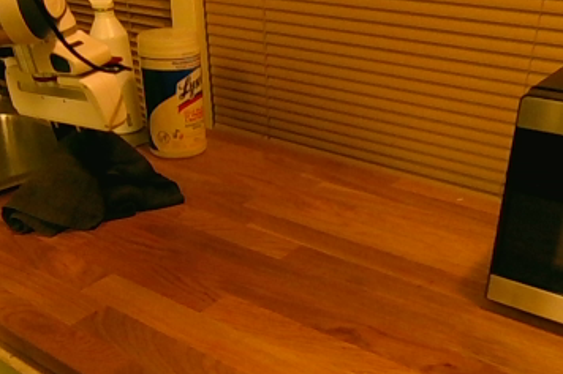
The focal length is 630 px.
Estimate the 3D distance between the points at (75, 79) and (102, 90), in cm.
3.4
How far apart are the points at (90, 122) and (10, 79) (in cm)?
15.5
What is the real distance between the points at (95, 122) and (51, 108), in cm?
8.7
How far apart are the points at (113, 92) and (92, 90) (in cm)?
2.9
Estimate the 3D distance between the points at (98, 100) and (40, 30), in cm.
11.3
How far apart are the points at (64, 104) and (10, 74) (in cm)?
10.4
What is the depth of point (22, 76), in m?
0.860
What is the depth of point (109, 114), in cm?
81.1
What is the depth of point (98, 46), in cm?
79.9
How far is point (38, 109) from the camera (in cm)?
88.2
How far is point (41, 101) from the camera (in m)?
0.868
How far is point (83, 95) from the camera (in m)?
0.815
